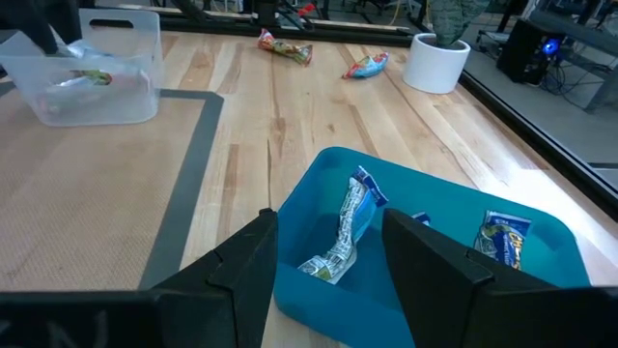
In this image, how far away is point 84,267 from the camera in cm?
22.7

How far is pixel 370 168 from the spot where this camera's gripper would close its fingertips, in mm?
150

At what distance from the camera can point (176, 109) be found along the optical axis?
41.1cm

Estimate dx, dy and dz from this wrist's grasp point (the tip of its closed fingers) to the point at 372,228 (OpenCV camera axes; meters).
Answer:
(0.049, 0.031, 0.174)

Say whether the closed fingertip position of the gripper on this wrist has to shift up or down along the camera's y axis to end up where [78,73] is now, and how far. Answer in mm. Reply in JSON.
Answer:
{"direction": "up", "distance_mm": 119}

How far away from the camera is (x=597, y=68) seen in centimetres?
285.5

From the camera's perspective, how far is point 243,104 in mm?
439

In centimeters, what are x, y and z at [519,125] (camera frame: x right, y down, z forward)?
(31.0, -7.0, 45.5)

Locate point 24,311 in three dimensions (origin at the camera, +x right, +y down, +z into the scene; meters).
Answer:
(-0.031, 0.015, 0.035)

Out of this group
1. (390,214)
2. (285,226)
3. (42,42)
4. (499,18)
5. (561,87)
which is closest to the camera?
(390,214)

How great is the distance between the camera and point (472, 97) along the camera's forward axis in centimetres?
54.6

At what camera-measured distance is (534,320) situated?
46 millimetres

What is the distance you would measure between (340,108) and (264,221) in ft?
1.272

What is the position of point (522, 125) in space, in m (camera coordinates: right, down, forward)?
(0.311, -0.069, 0.448)

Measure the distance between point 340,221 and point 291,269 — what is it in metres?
0.066

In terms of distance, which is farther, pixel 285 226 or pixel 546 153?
pixel 546 153

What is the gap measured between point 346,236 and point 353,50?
549 millimetres

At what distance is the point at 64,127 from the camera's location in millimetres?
356

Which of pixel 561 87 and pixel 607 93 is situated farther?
pixel 561 87

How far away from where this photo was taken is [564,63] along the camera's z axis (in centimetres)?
307.2

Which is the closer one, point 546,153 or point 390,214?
point 390,214

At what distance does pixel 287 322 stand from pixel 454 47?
0.516m

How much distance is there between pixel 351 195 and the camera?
9.65 inches

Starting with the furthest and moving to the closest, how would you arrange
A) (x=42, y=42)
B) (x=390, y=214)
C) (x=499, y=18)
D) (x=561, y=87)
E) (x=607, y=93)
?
(x=499, y=18) > (x=561, y=87) > (x=607, y=93) > (x=42, y=42) > (x=390, y=214)

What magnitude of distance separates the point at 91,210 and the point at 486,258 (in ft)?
0.986

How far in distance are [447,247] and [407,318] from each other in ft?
0.087

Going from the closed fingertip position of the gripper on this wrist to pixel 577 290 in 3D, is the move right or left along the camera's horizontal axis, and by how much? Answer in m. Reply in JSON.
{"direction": "right", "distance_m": 0.024}
